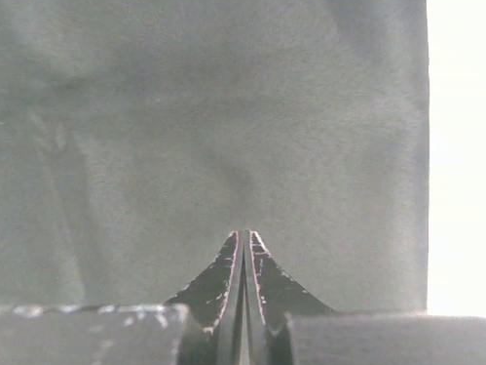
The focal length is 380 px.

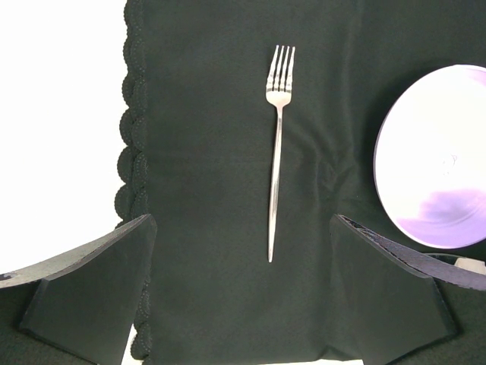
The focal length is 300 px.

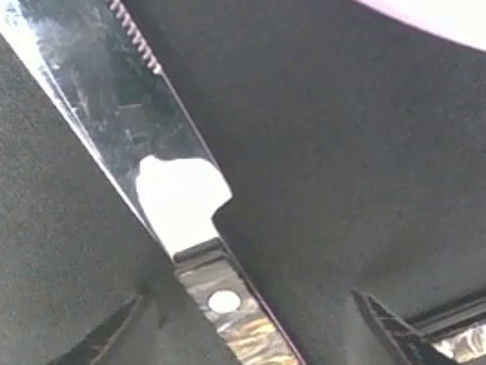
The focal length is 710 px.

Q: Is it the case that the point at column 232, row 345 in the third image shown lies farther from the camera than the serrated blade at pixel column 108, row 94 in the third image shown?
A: yes
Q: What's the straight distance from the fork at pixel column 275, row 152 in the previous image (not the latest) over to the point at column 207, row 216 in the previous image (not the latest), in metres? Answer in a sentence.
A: The estimated distance from the point at column 207, row 216 in the previous image (not the latest) to the fork at pixel column 275, row 152 in the previous image (not the latest) is 0.097 m.
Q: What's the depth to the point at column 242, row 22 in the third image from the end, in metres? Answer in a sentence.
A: From where the picture was taken, the point at column 242, row 22 in the third image from the end is about 0.212 m away.
